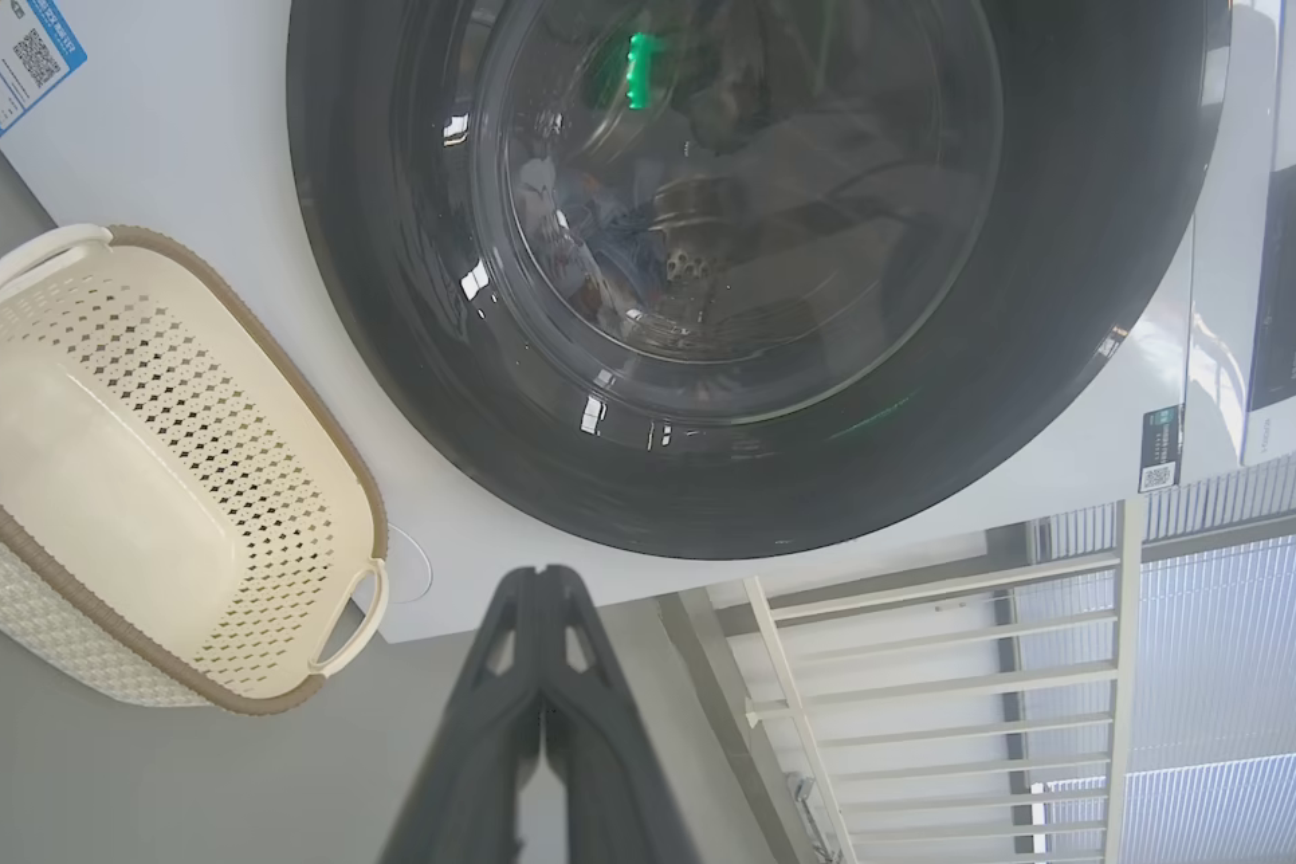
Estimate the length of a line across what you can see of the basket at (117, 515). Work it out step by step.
Physical span ~ 24.1 cm
Endpoints: (7, 634), (276, 347)
Apparent span = sqrt((276 - 7)**2 + (634 - 347)**2) = 393 px
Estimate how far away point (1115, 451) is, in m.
0.405
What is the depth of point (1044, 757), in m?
1.510
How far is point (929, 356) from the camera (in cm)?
39.1
